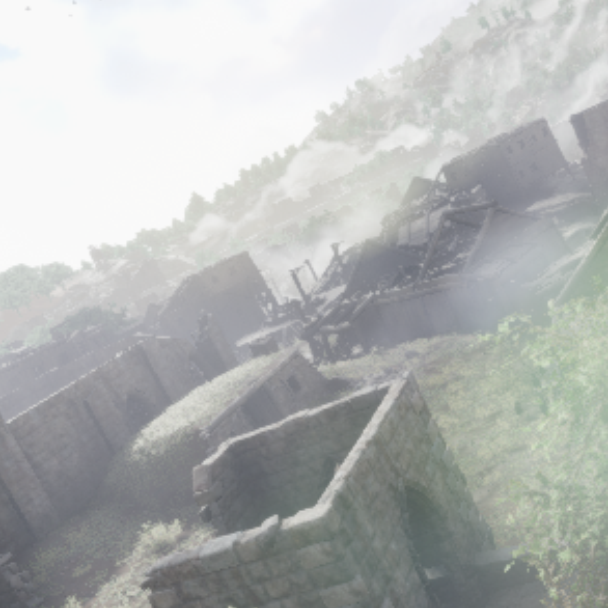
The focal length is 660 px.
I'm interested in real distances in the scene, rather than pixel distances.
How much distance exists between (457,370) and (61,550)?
18.4 metres

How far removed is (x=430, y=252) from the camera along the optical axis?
4234 cm

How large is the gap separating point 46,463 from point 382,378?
51.0 feet

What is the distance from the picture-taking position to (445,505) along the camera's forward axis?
16.0 m

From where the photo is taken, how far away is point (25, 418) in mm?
33000

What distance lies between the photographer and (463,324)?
128ft

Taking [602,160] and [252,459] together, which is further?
[602,160]

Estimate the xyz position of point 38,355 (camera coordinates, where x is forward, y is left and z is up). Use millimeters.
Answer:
(62912, 21708, -3983)

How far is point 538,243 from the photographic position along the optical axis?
37555 mm

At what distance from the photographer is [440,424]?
1115 inches

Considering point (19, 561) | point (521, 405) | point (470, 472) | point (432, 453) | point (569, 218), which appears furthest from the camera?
point (569, 218)

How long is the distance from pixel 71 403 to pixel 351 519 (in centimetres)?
2516

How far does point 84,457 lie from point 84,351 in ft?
102

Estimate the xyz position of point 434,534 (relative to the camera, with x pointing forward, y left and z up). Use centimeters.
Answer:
(1564, -313, -526)

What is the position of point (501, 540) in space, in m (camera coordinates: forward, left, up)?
(18.87, -5.69, -6.67)

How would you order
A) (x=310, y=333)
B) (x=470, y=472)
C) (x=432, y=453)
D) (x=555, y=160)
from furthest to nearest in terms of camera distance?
(x=555, y=160) > (x=310, y=333) > (x=470, y=472) > (x=432, y=453)

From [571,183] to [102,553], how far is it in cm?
5189

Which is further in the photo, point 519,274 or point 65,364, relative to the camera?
point 65,364

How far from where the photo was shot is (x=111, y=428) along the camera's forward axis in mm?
35970

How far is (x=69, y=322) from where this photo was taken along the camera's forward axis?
276ft

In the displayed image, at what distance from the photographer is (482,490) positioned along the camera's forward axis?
22.3m

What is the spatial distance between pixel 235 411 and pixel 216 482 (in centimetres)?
1260

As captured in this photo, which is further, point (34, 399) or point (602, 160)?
point (34, 399)
